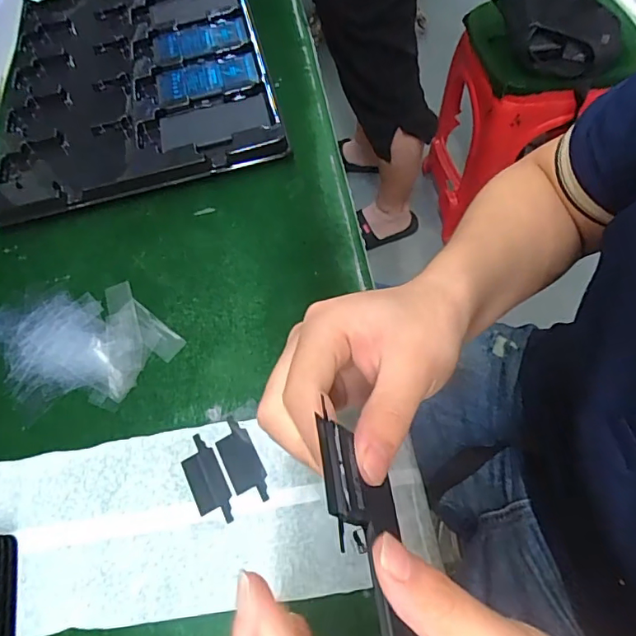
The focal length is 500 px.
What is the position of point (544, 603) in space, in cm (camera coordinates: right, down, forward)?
(17.9, 22.6, 41.4)

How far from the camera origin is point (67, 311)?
0.34 meters

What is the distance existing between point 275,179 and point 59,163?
0.574ft

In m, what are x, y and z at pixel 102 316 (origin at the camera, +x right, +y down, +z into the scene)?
(-0.144, -0.001, 0.331)

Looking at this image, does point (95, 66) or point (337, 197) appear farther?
point (95, 66)

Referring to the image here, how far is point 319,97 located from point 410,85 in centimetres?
53.2

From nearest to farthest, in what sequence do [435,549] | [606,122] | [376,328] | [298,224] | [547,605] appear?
[376,328] < [435,549] < [606,122] < [298,224] < [547,605]

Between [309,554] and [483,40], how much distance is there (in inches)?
35.37

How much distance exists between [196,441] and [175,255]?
0.440 feet

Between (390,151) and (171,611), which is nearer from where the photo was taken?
(171,611)

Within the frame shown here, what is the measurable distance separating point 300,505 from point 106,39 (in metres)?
0.45

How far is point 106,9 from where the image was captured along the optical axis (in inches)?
18.68

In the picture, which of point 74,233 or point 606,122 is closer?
point 606,122

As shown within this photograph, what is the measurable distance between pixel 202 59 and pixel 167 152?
0.12 meters

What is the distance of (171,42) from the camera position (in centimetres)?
44.3

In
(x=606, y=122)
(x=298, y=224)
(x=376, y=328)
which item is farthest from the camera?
(x=298, y=224)

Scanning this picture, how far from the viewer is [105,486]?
280 millimetres

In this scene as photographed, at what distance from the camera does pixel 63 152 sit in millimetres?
394

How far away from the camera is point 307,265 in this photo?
13.25 inches

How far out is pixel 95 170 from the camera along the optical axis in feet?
1.23

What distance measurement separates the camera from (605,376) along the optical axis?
0.28m

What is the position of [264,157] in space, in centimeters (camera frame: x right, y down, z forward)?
(-4.0, -12.2, 37.0)

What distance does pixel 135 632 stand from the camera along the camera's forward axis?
0.25 metres
